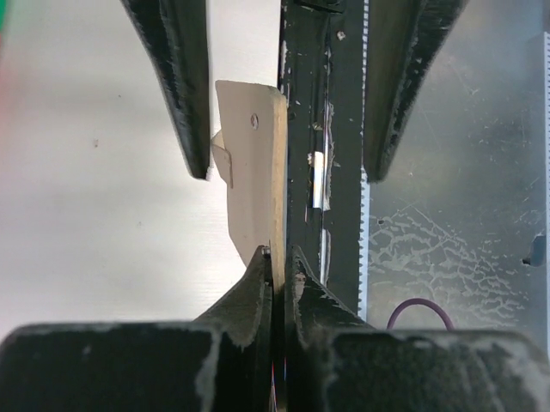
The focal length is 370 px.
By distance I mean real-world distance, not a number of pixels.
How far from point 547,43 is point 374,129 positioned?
70.5cm

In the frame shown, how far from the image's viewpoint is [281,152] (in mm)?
111

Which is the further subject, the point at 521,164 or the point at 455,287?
the point at 521,164

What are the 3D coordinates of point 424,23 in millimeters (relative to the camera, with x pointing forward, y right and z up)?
(88, 36, 44)

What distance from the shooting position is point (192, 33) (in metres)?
0.104

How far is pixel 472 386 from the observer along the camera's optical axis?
1.18 inches

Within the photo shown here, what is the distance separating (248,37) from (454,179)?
1.123 feet

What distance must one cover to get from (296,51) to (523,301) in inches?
19.69

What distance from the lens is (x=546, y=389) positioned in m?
0.030

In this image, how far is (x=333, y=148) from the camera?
18.29 inches

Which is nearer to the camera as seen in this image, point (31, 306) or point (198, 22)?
point (198, 22)

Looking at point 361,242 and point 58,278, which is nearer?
point 58,278

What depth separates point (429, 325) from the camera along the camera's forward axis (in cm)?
49.6

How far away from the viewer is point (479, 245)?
53.4 cm

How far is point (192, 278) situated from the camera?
40.1cm

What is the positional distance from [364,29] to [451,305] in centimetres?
39.6

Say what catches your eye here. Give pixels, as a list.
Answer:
- tan card holder (255, 171)

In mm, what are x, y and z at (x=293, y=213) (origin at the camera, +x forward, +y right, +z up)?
(443, 22, -9)
